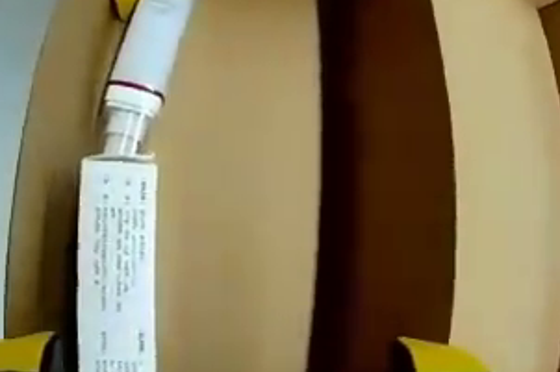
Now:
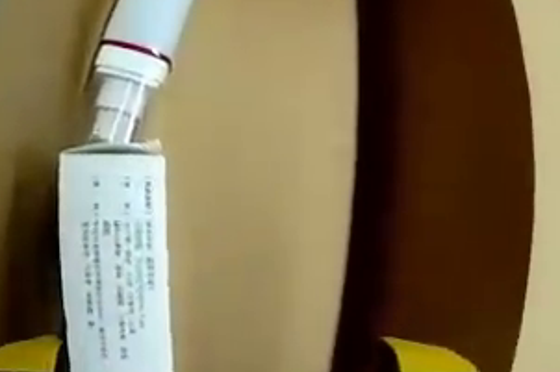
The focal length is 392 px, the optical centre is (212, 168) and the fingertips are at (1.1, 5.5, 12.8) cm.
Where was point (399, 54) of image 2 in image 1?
[355, 79]
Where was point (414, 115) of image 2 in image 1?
[366, 130]
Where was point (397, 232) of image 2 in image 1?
[358, 231]
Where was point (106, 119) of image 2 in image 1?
[114, 142]
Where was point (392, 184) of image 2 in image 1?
[352, 190]
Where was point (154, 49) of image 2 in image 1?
[150, 86]
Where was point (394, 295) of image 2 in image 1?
[360, 290]
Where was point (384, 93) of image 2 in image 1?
[345, 113]
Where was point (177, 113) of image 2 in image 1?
[171, 137]
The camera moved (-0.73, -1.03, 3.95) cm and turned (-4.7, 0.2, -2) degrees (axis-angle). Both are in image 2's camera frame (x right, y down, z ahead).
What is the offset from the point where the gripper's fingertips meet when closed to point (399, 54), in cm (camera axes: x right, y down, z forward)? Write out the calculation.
Match in image 1: (355, 79)
Lens distortion: too large to triangulate
Depth by eye ~ 17.2 cm
Right of the camera ~ 9.3 cm
Down from the camera ~ -5.7 cm
From the fingertips = (right, down, depth) - fingertips = (9.3, -5.7, 17.2) - (1.1, 5.5, 12.8) = (8.2, -11.2, 4.4) cm
Between the fingers? no
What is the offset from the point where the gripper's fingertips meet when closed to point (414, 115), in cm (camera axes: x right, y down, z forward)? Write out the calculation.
Match in image 1: (366, 130)
Lens distortion: too large to triangulate
Depth by eye ~ 16.0 cm
Right of the camera ~ 9.2 cm
Down from the camera ~ -2.4 cm
From the fingertips = (right, down, depth) - fingertips = (9.2, -2.4, 16.0) - (1.1, 5.5, 12.8) = (8.1, -7.9, 3.2) cm
Between the fingers? no
